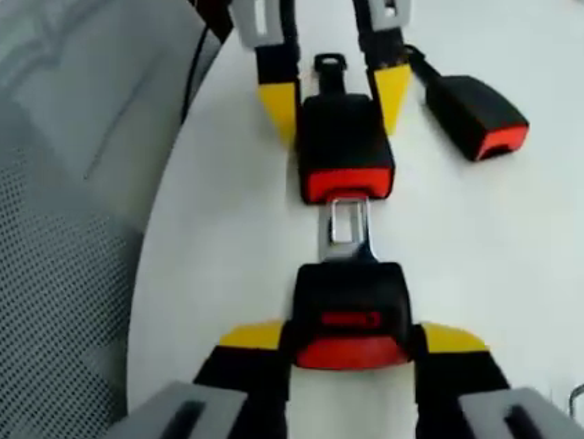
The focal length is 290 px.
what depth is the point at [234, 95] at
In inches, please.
approx. 9.0 inches
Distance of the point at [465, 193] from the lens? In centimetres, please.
approx. 15.5 centimetres
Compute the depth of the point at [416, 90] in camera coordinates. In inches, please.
approx. 8.2 inches
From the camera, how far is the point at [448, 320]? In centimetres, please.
approx. 12.3 centimetres
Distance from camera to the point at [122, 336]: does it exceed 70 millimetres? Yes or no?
yes
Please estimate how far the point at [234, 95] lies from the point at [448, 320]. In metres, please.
approx. 0.226 metres
